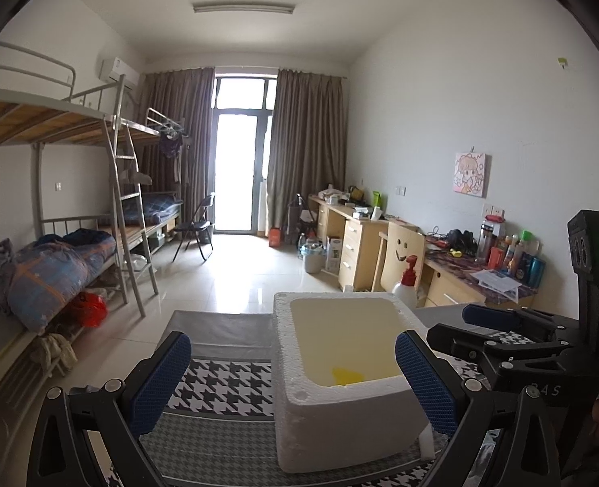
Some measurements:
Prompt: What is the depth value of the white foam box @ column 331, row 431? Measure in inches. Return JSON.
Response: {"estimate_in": 6.5}

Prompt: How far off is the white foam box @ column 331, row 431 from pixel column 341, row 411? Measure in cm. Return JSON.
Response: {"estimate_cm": 3.2}

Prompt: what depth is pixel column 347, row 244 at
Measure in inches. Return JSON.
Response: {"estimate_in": 86.8}

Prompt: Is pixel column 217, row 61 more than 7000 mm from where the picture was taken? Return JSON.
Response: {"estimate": false}

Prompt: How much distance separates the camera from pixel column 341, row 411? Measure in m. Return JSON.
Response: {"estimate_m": 0.157}

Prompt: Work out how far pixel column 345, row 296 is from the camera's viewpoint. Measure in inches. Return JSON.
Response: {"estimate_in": 12.5}

